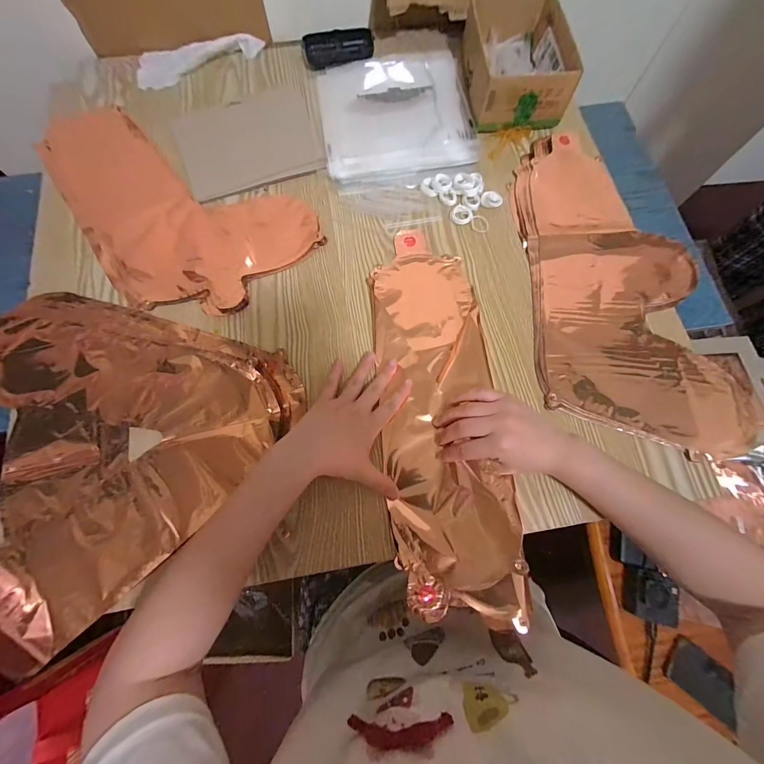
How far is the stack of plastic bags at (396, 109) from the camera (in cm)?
50.0
